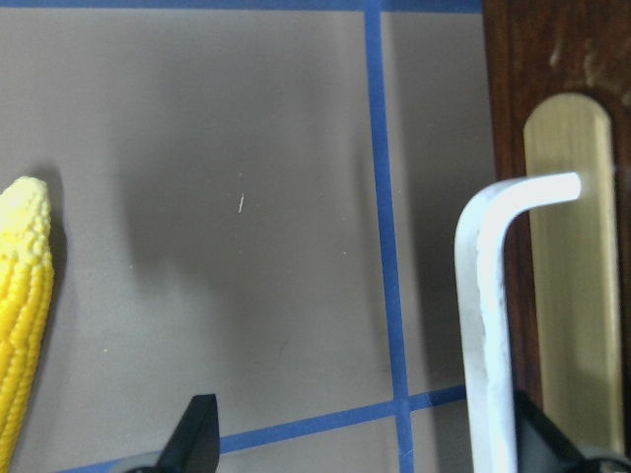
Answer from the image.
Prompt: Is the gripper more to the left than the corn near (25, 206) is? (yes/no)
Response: No.

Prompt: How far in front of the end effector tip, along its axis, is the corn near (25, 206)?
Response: Approximately 4.2 centimeters.

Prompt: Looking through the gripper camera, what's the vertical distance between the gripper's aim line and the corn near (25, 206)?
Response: Up: 6.7 centimeters.

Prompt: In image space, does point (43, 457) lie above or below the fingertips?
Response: Below.

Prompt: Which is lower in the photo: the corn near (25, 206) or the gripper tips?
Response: The gripper tips.

